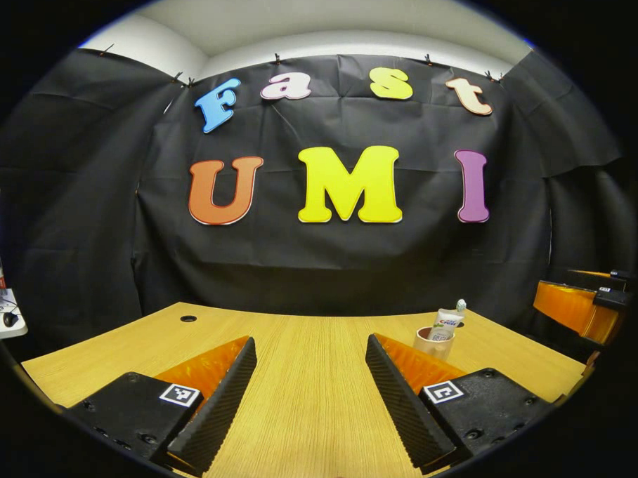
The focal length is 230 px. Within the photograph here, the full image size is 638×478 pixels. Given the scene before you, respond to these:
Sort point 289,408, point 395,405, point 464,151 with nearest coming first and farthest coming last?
point 395,405 → point 289,408 → point 464,151

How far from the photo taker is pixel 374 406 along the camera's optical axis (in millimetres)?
239

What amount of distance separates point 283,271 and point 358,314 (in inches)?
10.32

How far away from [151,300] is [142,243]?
23.1cm

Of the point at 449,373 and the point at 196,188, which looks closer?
the point at 449,373

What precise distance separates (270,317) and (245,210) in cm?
36.0

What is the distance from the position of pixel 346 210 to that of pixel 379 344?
1.714 ft

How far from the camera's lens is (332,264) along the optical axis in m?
0.62

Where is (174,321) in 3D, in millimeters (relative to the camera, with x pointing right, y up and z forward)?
(-399, -255, 489)

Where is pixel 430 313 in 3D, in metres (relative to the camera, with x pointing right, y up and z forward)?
(0.340, -0.252, 0.586)

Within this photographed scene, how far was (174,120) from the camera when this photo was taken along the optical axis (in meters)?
0.63

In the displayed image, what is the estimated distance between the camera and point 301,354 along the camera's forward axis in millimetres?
408

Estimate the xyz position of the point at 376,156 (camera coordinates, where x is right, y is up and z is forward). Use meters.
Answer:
(0.170, 0.276, 0.603)

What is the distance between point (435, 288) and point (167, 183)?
94.8 centimetres

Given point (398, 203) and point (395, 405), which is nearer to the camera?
point (395, 405)

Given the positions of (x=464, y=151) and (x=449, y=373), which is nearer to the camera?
(x=449, y=373)

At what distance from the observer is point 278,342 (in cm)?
45.1

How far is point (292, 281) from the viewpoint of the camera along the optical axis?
2.045 ft

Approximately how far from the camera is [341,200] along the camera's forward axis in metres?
0.61

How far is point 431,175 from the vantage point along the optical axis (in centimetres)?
58.3

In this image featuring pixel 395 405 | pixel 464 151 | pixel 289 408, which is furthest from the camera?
pixel 464 151

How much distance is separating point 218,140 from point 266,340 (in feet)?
2.34

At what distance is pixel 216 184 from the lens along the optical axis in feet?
2.10
